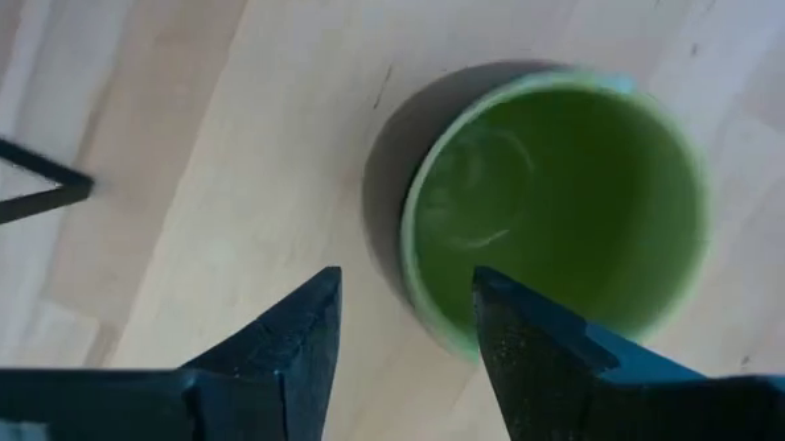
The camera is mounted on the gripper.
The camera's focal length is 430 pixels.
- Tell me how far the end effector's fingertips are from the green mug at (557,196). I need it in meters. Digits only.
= 0.116
